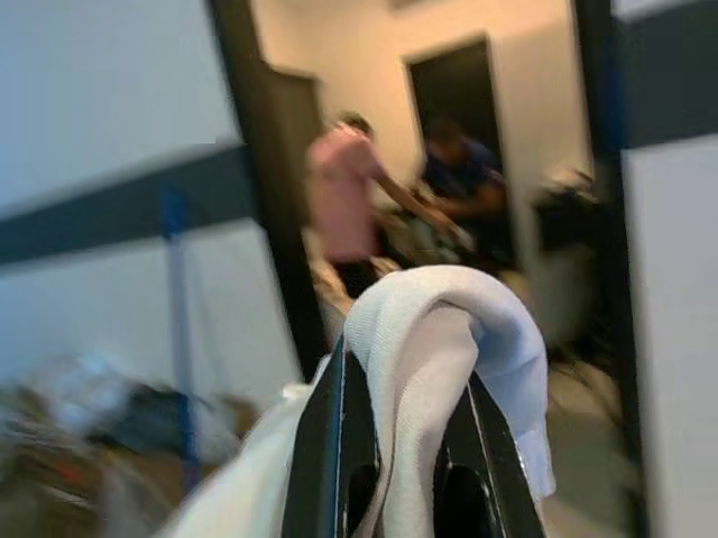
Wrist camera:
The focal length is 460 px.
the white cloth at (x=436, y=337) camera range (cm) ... 8
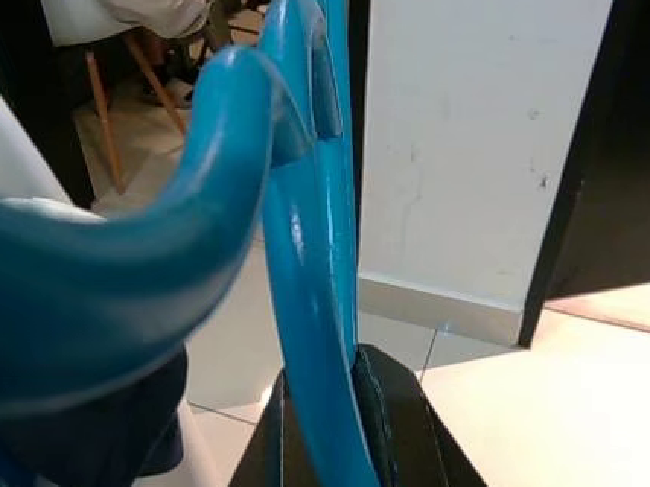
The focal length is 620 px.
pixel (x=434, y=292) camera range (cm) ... 115
